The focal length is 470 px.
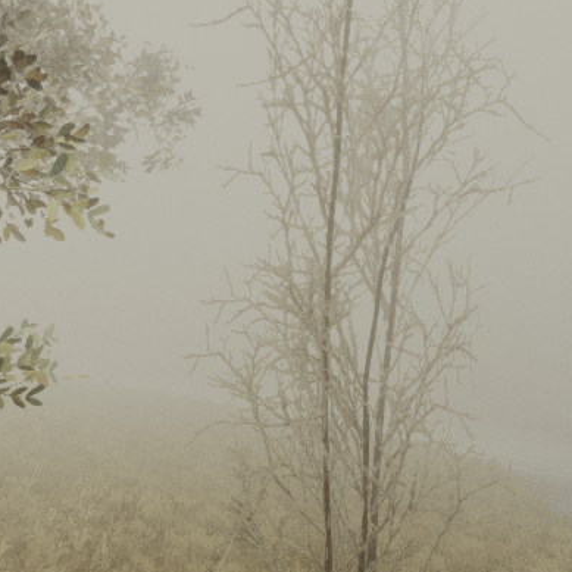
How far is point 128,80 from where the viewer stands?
1006cm

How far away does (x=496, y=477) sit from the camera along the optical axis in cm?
2069

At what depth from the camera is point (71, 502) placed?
981 centimetres

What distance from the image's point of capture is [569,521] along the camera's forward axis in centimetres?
1405

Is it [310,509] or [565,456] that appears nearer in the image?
[310,509]

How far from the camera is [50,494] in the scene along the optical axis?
412 inches

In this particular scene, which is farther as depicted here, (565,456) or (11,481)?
(565,456)

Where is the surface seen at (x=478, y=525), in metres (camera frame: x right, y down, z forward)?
(4.86, 6.01, 13.35)

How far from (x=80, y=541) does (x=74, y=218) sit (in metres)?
7.03

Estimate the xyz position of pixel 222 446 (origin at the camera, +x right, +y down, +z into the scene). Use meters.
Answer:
(-2.74, 6.46, 20.34)

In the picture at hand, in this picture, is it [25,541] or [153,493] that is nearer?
[25,541]

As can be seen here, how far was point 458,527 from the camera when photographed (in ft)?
44.1

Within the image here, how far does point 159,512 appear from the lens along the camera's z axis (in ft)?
32.5

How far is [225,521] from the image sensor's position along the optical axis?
10.6 meters

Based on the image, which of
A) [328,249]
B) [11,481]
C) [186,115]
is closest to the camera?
[328,249]

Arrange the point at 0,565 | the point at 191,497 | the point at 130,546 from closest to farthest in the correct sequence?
the point at 0,565
the point at 130,546
the point at 191,497

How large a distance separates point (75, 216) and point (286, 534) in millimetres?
9874

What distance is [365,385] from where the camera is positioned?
7174mm

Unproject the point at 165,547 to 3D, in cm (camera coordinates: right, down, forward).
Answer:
(-225, 467, 909)

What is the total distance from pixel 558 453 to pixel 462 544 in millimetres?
34001
